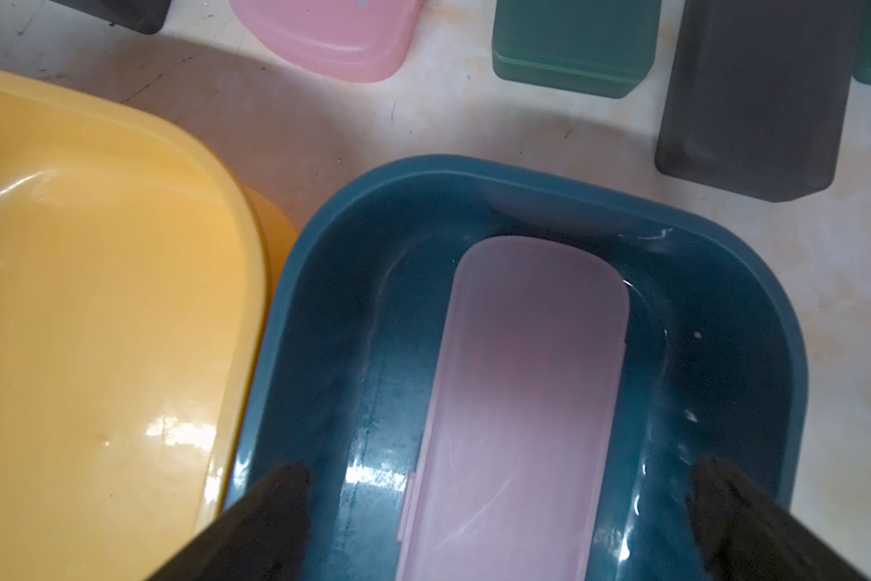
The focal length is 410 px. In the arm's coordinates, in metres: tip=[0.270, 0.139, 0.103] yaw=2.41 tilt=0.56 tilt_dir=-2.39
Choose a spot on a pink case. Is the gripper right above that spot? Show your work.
Pink case: at (527, 383)
Going straight down, the gripper lands at: (496, 414)
Error right in the picture ≈ 0.013 m
Error up in the picture ≈ 0.011 m
Picture right, in the arm's axes = (cos(yaw), sin(yaw)) = (cos(2.41), sin(2.41)) = (-0.744, 0.668)
Picture up, in the arm's axes = (-sin(yaw), cos(yaw)) = (-0.668, -0.744)
Move = error right × picture right + error up × picture up = 0.013 × (-0.744, 0.668) + 0.011 × (-0.668, -0.744) = (-0.017, 0.001) m
Goal = tip + move = (0.270, 0.139) + (-0.017, 0.001) = (0.253, 0.140) m
Distance to move = √((-0.017)² + 0.001²) = 0.017 m
Lined up (within 0.02 m)? 0.017 < 0.02, so yes
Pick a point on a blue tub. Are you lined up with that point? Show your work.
Blue tub: at (749, 294)
Going straight down, the gripper lands at: (496, 414)
Error right in the picture ≈ 0.084 m
Error up in the picture ≈ 0.046 m
Picture right, in the arm's axes = (cos(yaw), sin(yaw)) = (cos(2.41), sin(2.41)) = (-0.744, 0.668)
Picture up, in the arm's axes = (-sin(yaw), cos(yaw)) = (-0.668, -0.744)
Move = error right × picture right + error up × picture up = 0.084 × (-0.744, 0.668) + 0.046 × (-0.668, -0.744) = (-0.093, 0.022) m
Goal = tip + move = (0.270, 0.139) + (-0.093, 0.022) = (0.177, 0.161) m
Distance to move = √((-0.093)² + 0.022²) = 0.096 m
Lined up (within 0.02 m)? 0.096 ≥ 0.02, so no
